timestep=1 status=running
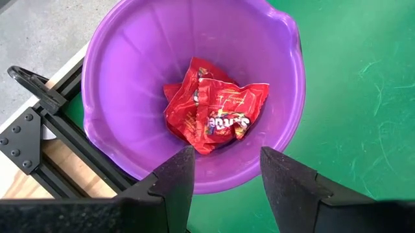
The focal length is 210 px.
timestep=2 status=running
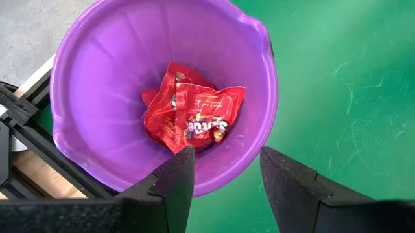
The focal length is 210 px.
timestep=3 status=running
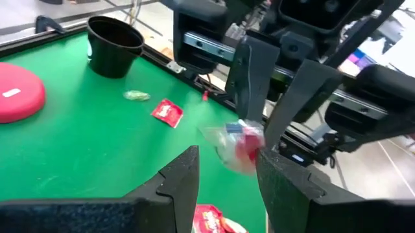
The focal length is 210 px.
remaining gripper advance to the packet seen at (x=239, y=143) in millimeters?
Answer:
10 millimeters.
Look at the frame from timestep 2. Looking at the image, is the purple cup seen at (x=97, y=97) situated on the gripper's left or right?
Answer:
Left.
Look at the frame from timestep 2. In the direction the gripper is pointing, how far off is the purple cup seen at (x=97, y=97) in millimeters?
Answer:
89 millimeters.
